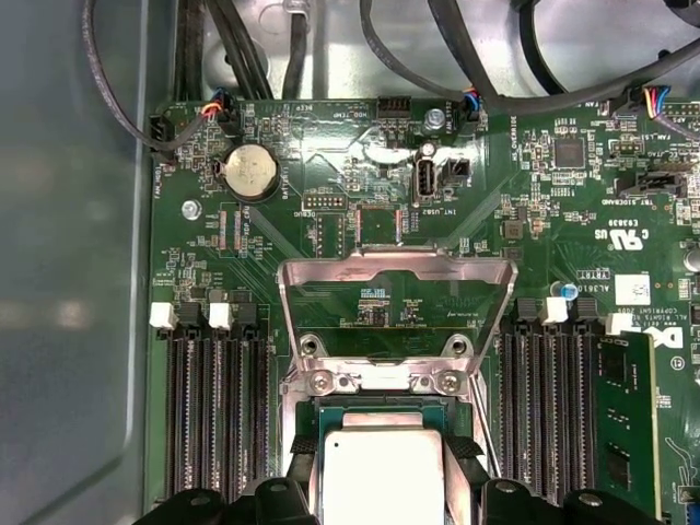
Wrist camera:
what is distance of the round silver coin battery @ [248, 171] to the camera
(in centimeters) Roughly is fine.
16cm.
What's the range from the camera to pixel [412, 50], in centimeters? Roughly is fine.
19cm.
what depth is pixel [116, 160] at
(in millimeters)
149mm.
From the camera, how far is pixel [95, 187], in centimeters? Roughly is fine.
14cm.
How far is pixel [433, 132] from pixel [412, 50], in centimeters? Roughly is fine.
4cm.
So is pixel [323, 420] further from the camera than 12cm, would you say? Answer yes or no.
Yes.
